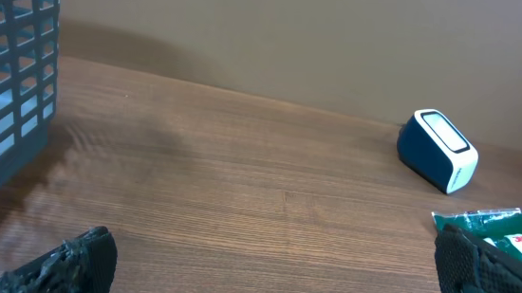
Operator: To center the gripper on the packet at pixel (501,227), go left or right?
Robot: right
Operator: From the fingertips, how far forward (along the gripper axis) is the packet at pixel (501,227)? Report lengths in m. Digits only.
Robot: 0.230
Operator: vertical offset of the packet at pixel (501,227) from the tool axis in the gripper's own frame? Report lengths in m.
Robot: down by 0.208
